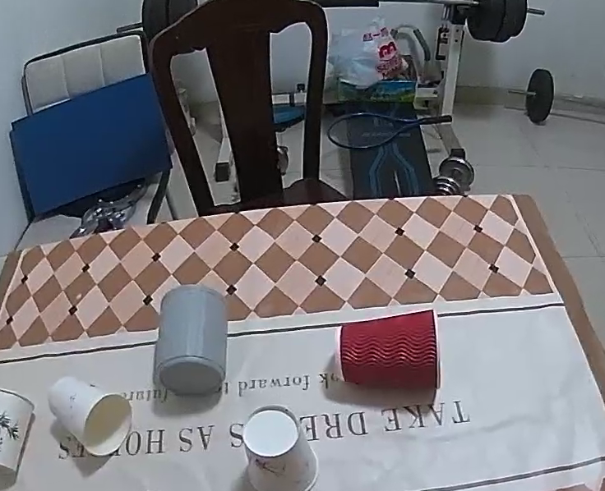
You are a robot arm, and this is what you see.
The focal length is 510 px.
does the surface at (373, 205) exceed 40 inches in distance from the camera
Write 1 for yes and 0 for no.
0
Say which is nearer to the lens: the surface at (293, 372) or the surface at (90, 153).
the surface at (293, 372)
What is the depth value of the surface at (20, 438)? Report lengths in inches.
20.1 inches
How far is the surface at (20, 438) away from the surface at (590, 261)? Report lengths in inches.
70.8 inches
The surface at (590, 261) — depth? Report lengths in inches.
64.5 inches
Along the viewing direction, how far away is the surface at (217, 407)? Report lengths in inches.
21.6 inches
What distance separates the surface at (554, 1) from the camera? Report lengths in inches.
83.4 inches
